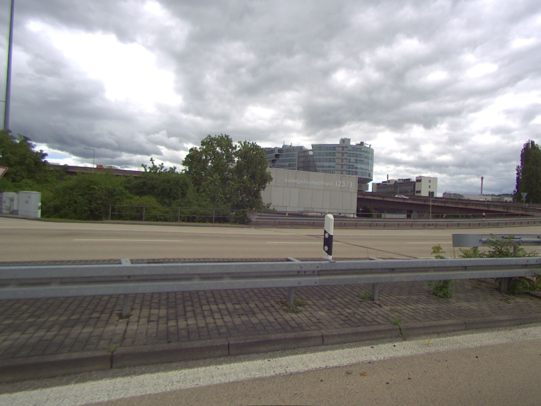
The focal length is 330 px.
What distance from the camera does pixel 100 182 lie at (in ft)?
82.7

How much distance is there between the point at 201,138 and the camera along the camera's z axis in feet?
186

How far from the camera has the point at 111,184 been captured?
2591cm

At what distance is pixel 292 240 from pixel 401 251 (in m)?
3.88

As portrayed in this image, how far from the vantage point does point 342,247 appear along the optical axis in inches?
423

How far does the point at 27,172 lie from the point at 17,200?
9384 mm

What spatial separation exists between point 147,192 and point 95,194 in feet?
12.6

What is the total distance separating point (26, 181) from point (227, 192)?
27.0 metres

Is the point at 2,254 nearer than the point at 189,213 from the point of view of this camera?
Yes

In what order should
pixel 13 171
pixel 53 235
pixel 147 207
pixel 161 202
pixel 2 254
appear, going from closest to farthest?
pixel 2 254
pixel 53 235
pixel 147 207
pixel 161 202
pixel 13 171

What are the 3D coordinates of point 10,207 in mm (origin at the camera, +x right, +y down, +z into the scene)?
(-19410, 319, 25585)

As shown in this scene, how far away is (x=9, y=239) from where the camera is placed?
9.61 m

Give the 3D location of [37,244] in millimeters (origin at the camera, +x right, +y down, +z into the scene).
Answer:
(-6108, 1032, 8942)

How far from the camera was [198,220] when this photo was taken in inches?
996

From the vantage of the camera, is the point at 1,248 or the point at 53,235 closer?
the point at 1,248

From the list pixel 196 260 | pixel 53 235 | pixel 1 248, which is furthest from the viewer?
pixel 53 235

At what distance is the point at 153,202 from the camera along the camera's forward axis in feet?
82.9

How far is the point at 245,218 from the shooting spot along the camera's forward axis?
967 inches

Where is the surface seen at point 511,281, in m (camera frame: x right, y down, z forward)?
(4.09, 1.28, 5.51)

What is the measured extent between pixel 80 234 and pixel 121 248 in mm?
3600

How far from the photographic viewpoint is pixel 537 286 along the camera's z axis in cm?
535

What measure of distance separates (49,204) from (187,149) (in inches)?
1248

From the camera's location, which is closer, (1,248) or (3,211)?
(1,248)
